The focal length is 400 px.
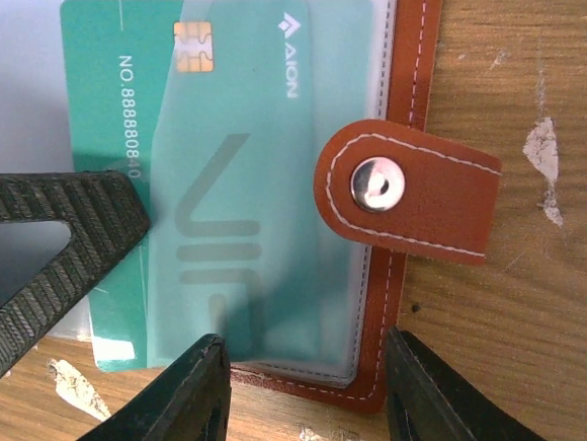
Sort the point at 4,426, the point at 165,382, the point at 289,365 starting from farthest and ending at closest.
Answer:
the point at 4,426 > the point at 289,365 > the point at 165,382

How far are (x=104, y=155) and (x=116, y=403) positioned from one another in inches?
3.24

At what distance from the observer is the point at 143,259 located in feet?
0.314

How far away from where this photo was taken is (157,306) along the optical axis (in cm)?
9.8

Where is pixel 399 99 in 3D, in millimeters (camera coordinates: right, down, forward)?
(24, -27, 88)

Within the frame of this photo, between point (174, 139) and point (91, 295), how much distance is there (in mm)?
43

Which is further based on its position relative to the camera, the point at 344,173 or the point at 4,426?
the point at 4,426

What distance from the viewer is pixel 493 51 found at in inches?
3.28

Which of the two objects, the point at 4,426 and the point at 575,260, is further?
the point at 4,426

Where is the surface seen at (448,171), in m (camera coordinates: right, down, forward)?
(0.028, -0.009, 0.070)

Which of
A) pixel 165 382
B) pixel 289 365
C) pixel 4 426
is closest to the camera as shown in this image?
pixel 165 382

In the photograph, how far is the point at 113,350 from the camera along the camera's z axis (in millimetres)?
99

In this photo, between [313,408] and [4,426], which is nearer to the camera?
[313,408]

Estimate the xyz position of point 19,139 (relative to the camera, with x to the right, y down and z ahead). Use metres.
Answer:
(-0.077, -0.023, 0.112)

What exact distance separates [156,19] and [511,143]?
0.270 feet

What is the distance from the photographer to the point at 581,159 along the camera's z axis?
8.0 cm

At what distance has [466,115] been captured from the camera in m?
0.086

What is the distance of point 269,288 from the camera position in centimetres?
9.6

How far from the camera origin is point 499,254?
8.7 centimetres

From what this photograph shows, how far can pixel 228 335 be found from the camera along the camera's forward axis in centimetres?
9.9

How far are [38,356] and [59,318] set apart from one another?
7.0 cm

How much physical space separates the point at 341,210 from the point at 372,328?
0.039 metres

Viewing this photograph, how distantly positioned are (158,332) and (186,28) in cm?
7.2
